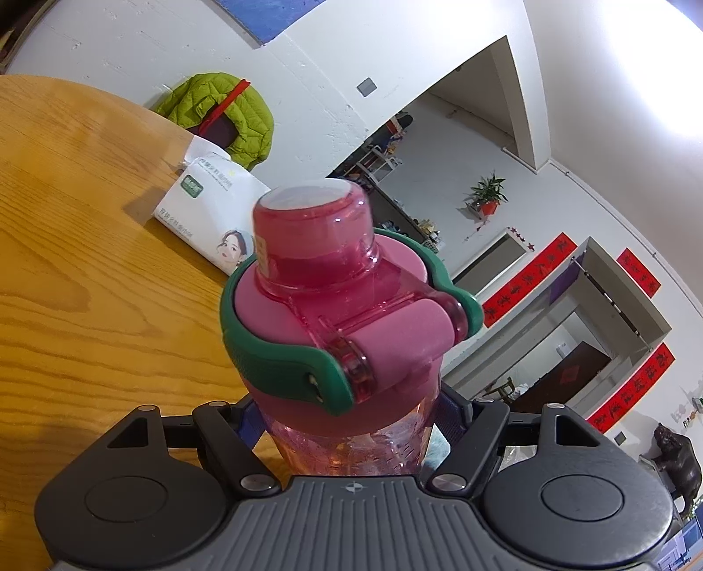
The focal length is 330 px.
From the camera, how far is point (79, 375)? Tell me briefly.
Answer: The depth at point (79, 375) is 0.12m.
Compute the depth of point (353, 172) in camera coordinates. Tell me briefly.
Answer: In this image, the depth of point (353, 172) is roughly 3.79m.
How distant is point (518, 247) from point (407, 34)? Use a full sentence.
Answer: The direct distance between point (407, 34) and point (518, 247) works out to 2.13m.
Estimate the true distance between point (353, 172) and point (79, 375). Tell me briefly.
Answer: Measured point to point, point (353, 172) and point (79, 375) are 4.05m apart.
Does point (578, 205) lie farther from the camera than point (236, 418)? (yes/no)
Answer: yes
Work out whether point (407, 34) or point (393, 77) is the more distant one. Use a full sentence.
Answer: Comparing how far point (407, 34) and point (393, 77) are from the camera, the farther is point (393, 77).
